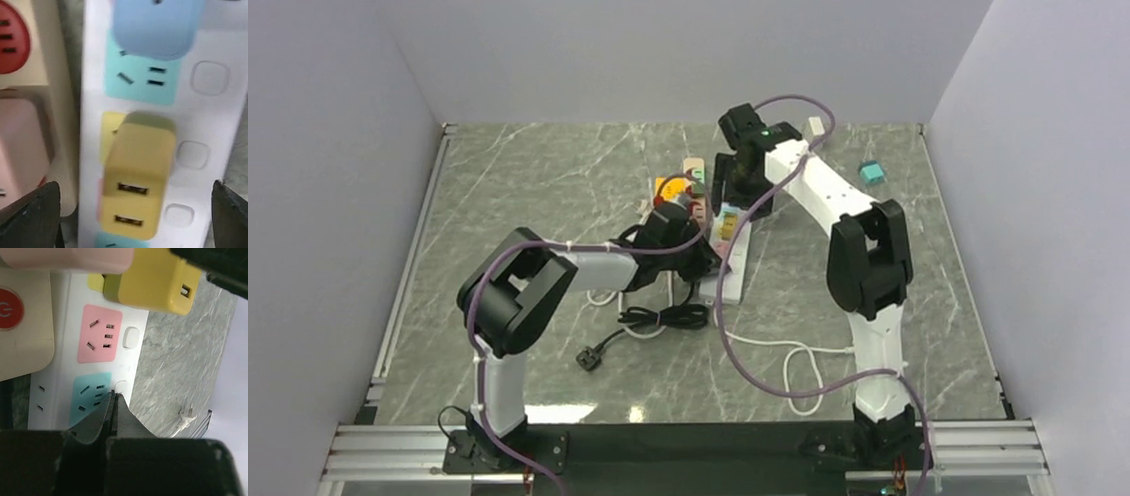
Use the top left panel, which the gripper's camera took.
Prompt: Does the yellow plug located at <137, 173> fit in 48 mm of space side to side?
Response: Yep.

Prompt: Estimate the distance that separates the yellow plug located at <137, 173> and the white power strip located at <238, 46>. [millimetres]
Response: Looks like 70 mm.

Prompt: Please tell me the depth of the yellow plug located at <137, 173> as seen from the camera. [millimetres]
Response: Approximately 144 mm.

